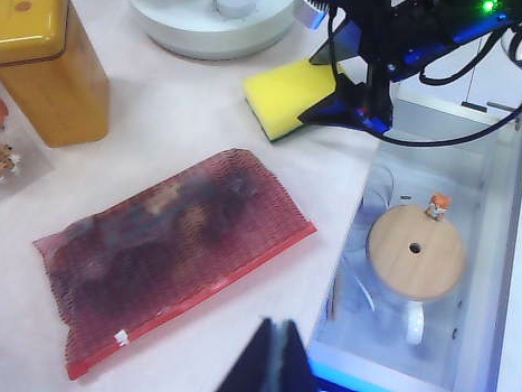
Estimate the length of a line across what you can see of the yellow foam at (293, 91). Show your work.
True span ≈ 9.0 cm
Edge pixels: (253, 112), (331, 73)
Span in the image = √((331 - 253)² + (112 - 73)²) = 87 px
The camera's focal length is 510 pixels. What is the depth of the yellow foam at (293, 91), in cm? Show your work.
Depth = focal length × true span / span in the image = 510 × 9.0 / 87 = 52.8 cm
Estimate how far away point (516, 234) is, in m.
0.494
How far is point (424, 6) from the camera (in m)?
0.409
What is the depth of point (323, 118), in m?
0.463
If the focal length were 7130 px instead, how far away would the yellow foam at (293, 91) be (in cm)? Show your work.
Depth = focal length × true span / span in the image = 7130 × 9.0 / 87 = 737.6 cm
